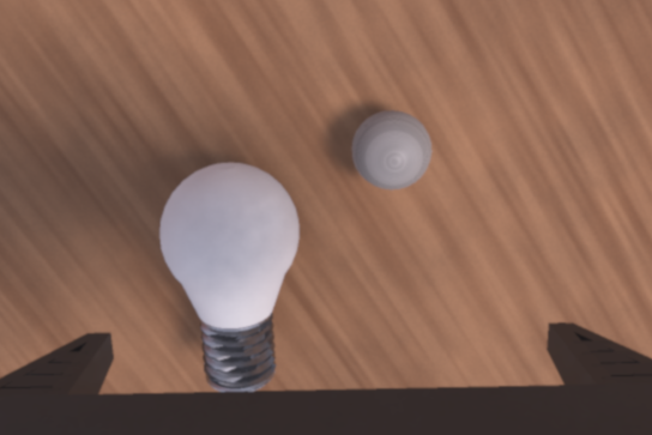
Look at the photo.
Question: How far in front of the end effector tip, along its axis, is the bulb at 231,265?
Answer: ~2.6 inches.

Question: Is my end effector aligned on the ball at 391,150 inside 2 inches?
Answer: Yes.

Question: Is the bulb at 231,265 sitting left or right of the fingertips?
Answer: Left.

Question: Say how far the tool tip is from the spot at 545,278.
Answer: ~5.6 inches.

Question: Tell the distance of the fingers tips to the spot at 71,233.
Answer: ~5.9 inches.

